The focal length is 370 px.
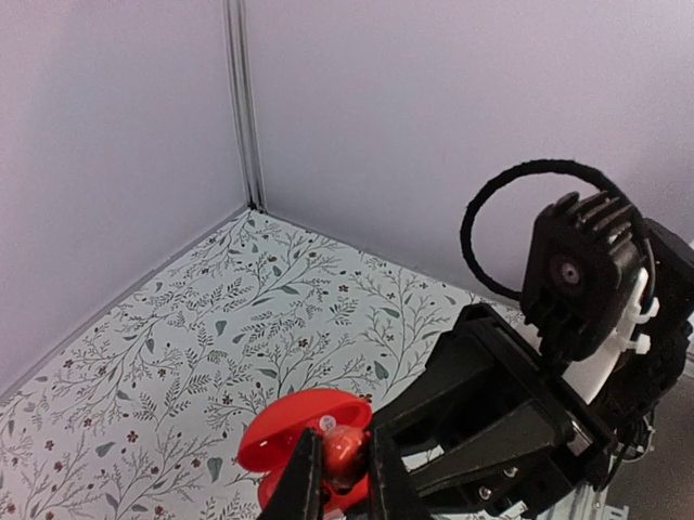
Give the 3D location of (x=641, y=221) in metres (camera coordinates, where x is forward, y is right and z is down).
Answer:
(0.088, 0.091, -0.010)

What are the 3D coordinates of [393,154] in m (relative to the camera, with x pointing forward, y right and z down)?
(0.611, 0.084, -0.171)

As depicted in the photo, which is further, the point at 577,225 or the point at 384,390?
the point at 384,390

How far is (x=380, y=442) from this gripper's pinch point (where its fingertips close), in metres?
0.016

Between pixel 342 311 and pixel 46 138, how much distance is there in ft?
1.733

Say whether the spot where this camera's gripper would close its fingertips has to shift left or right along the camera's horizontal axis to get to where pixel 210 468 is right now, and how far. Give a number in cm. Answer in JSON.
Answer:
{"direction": "left", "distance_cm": 15.8}

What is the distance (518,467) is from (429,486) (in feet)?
0.125

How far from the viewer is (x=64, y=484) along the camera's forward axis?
318 mm

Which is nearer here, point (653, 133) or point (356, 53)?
point (653, 133)

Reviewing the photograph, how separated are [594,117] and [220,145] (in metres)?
0.672

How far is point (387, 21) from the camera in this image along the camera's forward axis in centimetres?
48.2

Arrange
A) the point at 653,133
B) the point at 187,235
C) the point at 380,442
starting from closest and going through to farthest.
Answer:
the point at 380,442, the point at 653,133, the point at 187,235

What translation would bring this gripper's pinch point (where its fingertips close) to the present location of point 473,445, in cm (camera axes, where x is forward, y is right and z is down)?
(1.9, 4.5, 1.5)

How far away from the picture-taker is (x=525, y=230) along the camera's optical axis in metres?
0.549

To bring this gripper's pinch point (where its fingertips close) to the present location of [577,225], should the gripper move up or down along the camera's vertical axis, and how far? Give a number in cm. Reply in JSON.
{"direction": "up", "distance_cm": 6.0}

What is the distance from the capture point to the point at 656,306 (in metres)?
0.096

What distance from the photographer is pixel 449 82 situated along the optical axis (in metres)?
0.491

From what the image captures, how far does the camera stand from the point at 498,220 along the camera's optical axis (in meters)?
0.568

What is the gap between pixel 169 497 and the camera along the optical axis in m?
0.335

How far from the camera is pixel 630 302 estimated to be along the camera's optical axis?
100 millimetres

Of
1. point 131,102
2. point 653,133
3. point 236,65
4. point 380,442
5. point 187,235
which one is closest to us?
point 380,442

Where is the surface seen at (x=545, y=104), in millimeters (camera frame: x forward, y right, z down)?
(431, 279, -208)

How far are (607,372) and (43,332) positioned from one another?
2.330 ft

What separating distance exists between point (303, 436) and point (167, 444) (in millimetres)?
417

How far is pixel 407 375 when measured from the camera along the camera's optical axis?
0.480 metres

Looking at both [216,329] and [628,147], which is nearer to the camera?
[628,147]

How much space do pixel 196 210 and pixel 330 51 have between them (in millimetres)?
407
